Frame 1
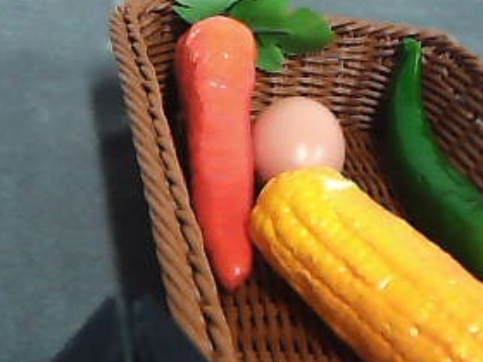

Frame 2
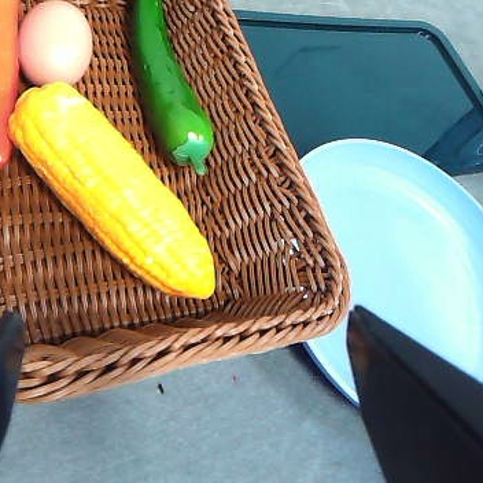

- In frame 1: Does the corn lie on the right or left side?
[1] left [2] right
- [2] right
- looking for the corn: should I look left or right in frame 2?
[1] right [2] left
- [2] left
